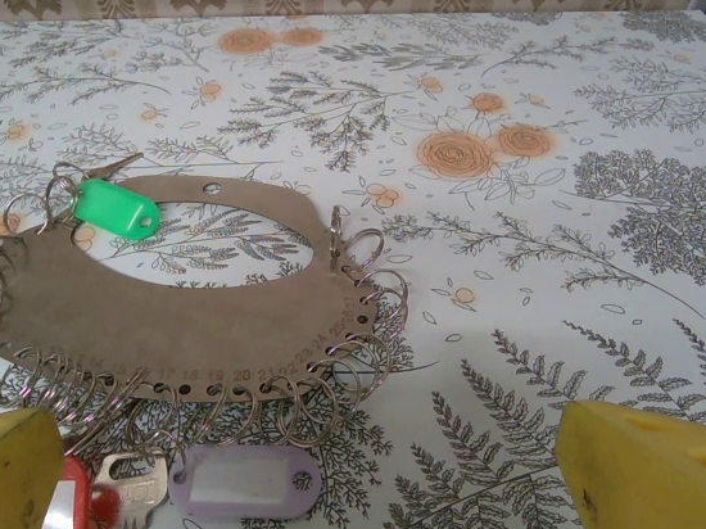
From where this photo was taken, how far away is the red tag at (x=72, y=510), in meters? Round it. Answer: roughly 0.15 m
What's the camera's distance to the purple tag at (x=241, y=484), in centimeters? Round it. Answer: roughly 16 cm
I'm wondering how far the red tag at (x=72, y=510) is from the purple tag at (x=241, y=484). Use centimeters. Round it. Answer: roughly 5 cm
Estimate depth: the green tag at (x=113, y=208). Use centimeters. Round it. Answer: roughly 24 cm
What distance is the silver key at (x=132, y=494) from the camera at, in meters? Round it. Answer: roughly 0.16 m
